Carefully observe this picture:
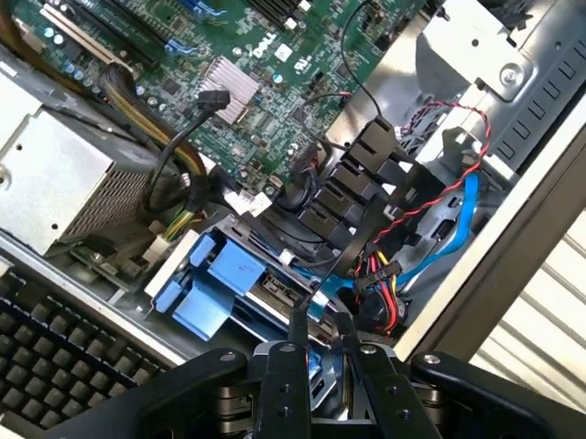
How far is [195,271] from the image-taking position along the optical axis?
0.223m

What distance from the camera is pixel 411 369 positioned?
0.342 ft

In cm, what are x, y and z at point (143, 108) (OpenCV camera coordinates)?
(-10.3, -8.0, 24.7)

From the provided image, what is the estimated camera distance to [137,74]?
31.9 centimetres

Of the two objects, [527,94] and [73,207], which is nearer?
[73,207]

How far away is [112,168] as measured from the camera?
186 millimetres

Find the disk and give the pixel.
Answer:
(318, 363)

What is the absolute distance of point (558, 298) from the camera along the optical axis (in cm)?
40.9

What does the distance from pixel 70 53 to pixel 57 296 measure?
219mm

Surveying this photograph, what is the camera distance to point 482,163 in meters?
0.212

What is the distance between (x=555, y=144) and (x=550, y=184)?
0.075 ft

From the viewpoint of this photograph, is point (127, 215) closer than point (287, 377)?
No

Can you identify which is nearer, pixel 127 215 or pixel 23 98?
pixel 23 98

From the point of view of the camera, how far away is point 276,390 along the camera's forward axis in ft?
0.278

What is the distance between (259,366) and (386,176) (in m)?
0.197

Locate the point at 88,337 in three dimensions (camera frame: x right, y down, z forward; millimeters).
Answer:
(-186, 104, 325)

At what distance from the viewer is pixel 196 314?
0.205 metres

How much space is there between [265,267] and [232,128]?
0.174m
